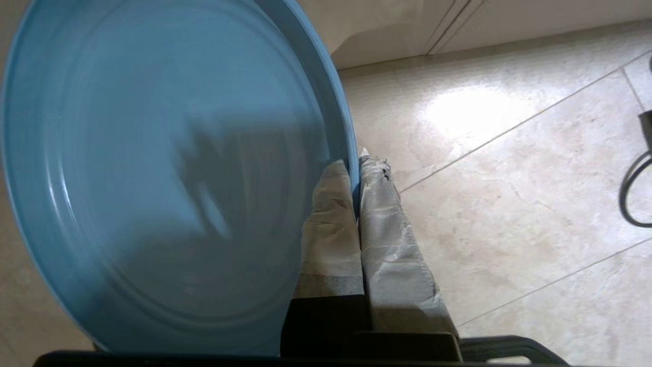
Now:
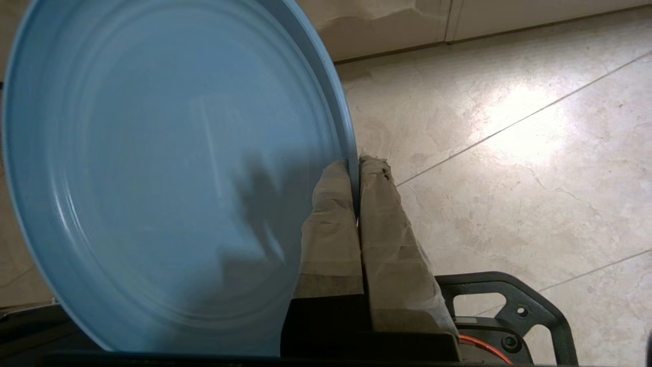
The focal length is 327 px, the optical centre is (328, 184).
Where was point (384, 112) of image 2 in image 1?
[363, 127]
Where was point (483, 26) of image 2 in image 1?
[470, 42]
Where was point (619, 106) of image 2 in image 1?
[592, 120]
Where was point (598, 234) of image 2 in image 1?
[571, 242]
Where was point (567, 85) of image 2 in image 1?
[545, 99]
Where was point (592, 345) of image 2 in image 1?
[564, 342]
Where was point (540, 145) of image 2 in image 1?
[520, 159]
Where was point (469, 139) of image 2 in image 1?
[451, 155]
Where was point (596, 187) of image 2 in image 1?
[570, 199]
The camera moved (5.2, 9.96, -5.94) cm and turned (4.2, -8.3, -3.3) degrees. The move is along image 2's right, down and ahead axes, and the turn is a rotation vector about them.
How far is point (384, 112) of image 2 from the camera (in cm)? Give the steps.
In image 1: (363, 127)
Lens distortion: small
Without the rotation = (363, 127) rotated by (-4.2, 8.3, 3.3) degrees = (414, 154)
Shift in y = 154 - 112 = 42 px
Pixels from centre = 154 - 184 = -30 px
Depth = (focal length · move down - pixels from centre · move ahead) / shift = (327 · 9.96 - (-30) · (-5.94)) / 42 = (3256.92 - 178.2) / 42 = 3078.72 / 42 = 73.3 cm
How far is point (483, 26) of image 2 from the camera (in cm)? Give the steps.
In image 1: (470, 42)
Lens distortion: small
Without the rotation = (470, 42) rotated by (-4.2, 8.3, 3.3) degrees = (533, 70)
Shift in x = 533 - 483 = 50 px
Pixels from centre = 533 - 328 = 205 px
Depth = (focal length · move right - pixels from centre · move ahead) / shift = (327 · 5.2 - 205 · (-5.94)) / 50 = (1700.4 - (-1217.7)) / 50 = 2918.1 / 50 = 58.4 cm
